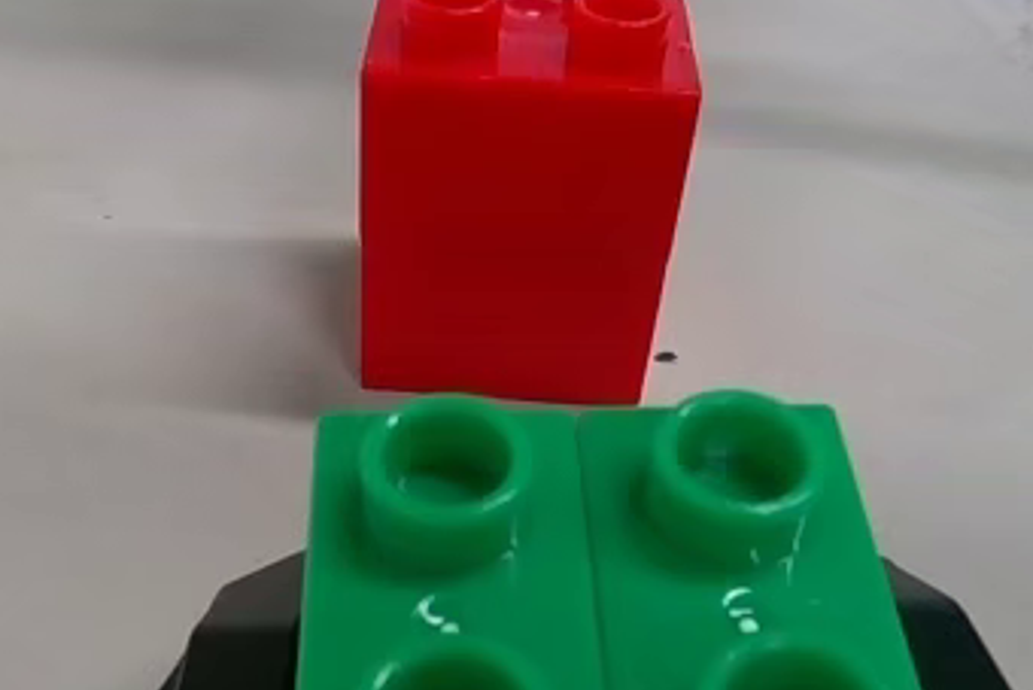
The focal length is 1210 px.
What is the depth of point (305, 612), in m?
0.069
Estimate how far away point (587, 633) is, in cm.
6.8
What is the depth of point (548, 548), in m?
0.071
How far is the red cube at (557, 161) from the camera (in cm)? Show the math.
Actual span ≈ 2.9 cm
Edges: (363, 149), (685, 169)
Span in the image = √((685 - 363)² + (169 - 149)²) = 323 px
Distance = focal length × actual span / span in the image = 1210 × 2.9 / 323 = 10.9 cm
